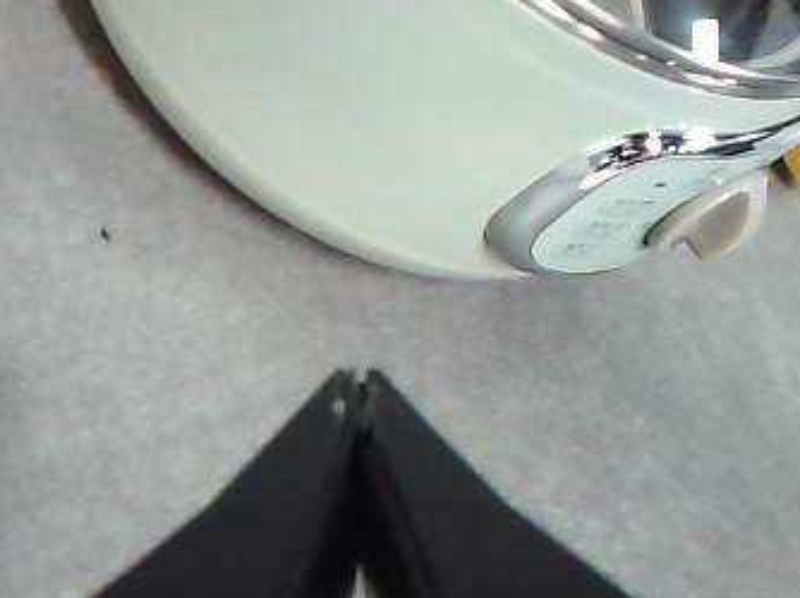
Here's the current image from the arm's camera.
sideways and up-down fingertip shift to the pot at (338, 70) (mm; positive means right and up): (-4, +4)
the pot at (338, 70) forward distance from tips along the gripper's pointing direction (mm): 151
